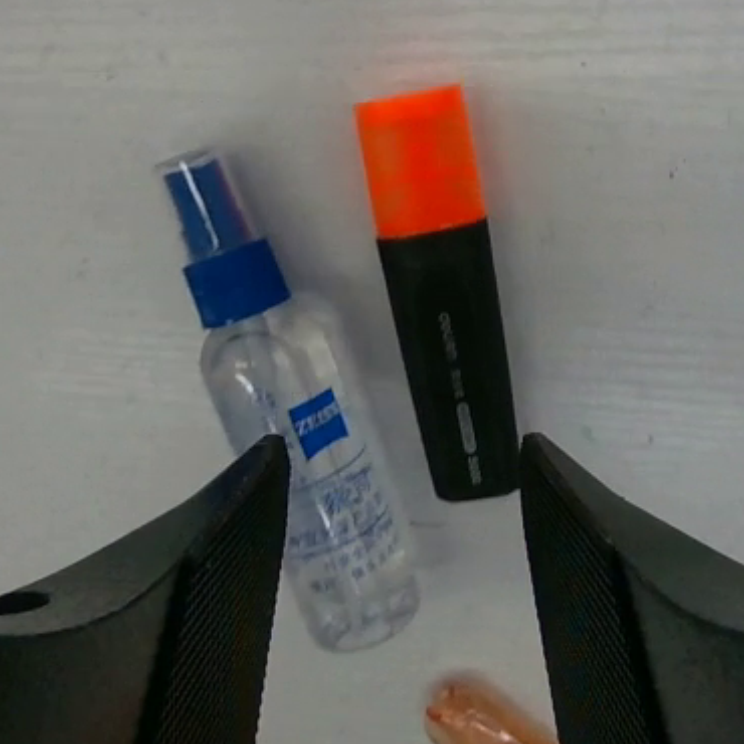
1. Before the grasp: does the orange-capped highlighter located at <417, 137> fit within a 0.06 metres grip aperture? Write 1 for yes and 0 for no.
1
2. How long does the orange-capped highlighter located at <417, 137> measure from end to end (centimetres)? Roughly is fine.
10 centimetres.
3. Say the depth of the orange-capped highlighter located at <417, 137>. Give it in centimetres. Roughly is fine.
18 centimetres.
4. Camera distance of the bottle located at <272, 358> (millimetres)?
191 millimetres.
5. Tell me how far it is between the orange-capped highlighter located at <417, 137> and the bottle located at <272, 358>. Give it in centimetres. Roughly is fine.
6 centimetres.
